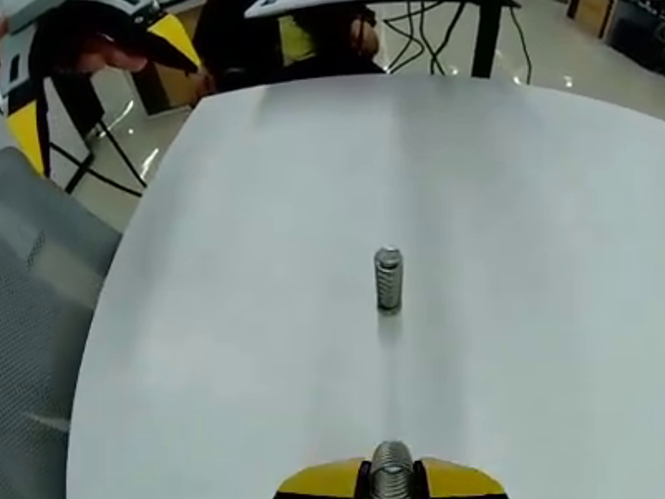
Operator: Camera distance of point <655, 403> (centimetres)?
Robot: 15.1 centimetres.
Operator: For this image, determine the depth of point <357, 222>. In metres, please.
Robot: 0.277 metres.
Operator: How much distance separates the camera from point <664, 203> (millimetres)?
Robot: 265 millimetres.
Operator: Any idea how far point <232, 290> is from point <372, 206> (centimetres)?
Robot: 12.9 centimetres.
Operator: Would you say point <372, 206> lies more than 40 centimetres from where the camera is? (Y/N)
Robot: N.
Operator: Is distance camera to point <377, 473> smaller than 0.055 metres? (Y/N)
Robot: N.
